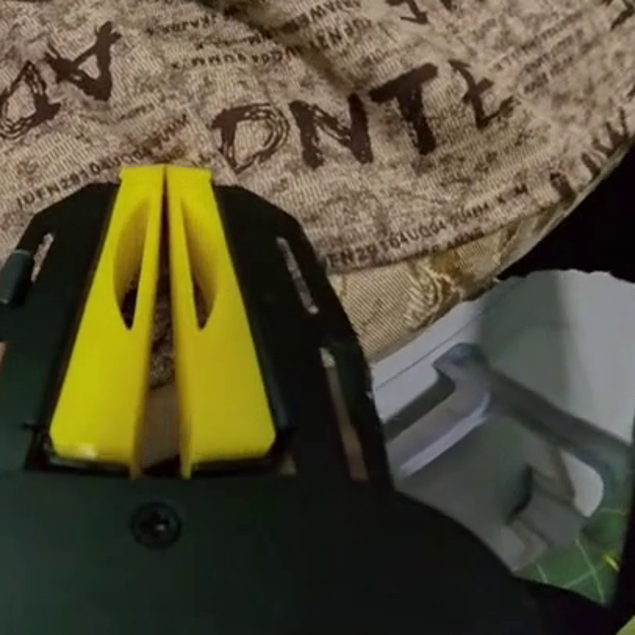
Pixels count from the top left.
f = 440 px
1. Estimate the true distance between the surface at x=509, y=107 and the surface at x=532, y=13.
10.4 centimeters
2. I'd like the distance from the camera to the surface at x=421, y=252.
21.5 centimeters
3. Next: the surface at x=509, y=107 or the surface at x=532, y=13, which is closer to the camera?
the surface at x=509, y=107
